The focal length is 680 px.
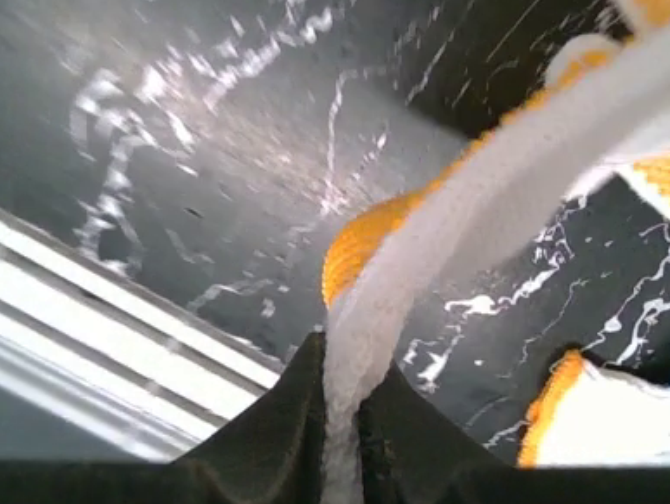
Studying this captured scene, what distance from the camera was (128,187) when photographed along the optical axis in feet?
0.947

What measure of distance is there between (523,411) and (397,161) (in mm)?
136

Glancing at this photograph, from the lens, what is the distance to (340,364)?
0.116 meters

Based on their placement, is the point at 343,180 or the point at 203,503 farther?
the point at 343,180

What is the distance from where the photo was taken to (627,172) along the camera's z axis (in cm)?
25.0

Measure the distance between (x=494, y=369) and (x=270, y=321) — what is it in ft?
0.340

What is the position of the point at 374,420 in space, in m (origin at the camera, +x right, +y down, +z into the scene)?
(0.006, 0.023, 0.093)

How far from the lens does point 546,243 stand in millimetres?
274

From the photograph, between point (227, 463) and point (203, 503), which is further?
point (227, 463)

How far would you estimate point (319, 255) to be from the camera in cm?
29.1

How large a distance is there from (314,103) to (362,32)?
0.107 ft

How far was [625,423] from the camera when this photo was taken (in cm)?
29.5

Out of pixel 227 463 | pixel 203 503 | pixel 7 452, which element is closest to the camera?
pixel 203 503

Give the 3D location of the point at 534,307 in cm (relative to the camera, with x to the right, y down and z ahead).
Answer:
(8.5, 2.4, 28.9)

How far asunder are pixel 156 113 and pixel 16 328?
13.8cm

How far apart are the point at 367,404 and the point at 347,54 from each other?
17.8 centimetres

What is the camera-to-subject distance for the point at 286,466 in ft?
0.250

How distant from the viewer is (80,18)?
0.848ft

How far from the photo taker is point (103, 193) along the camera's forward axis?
29.2 centimetres

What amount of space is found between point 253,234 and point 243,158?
0.034 meters

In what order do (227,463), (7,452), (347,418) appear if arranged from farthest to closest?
(7,452) → (347,418) → (227,463)

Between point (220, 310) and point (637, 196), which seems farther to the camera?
point (220, 310)

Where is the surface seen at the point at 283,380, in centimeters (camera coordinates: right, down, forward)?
(-0.8, 2.1, 11.2)
